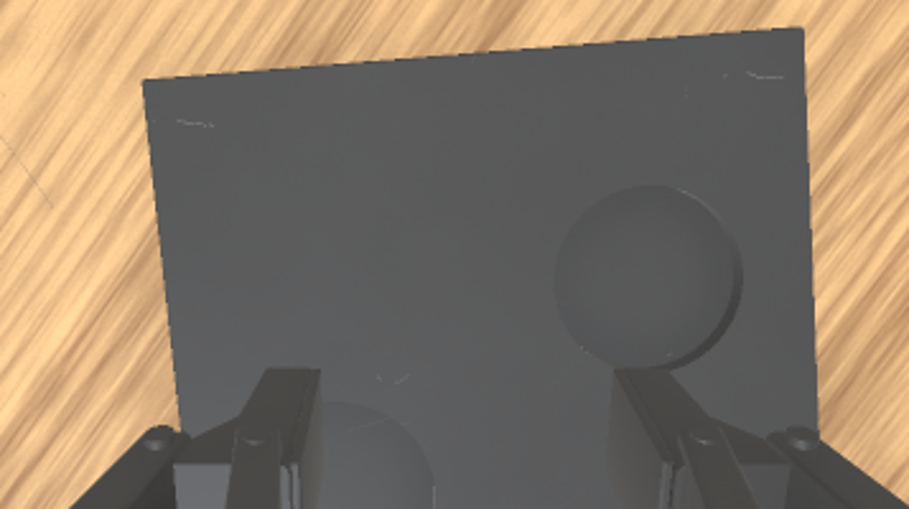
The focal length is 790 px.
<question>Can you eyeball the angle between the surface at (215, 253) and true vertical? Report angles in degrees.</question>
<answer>around 90°</answer>
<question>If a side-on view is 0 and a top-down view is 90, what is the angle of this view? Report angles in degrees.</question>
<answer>around 80°</answer>
